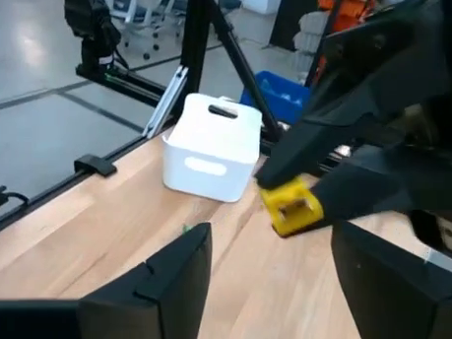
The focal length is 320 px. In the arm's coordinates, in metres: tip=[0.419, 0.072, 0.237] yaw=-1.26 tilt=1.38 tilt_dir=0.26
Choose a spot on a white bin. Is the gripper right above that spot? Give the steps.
White bin: at (216, 172)
Where the gripper would land: below the image
Offset right in the image: about -0.008 m
Offset up in the image: about 0.304 m
Image right, in the arm's axes = (cos(yaw), sin(yaw)) = (cos(-1.26), sin(-1.26)) = (0.306, -0.952)
Image up, in the arm's axes = (-sin(yaw), cos(yaw)) = (0.952, 0.306)
Move = offset right * image right + offset up * image up = -0.008 * (0.306, -0.952) + 0.304 * (0.952, 0.306) = (0.287, 0.101) m
Target = tip + move = (0.419, 0.072) + (0.287, 0.101) = (0.706, 0.173) m
Length of the move = sqrt(0.287^2 + 0.101^2) = 0.304 m
Lined up (within 0.02 m)? 0.304 >= 0.02, so no
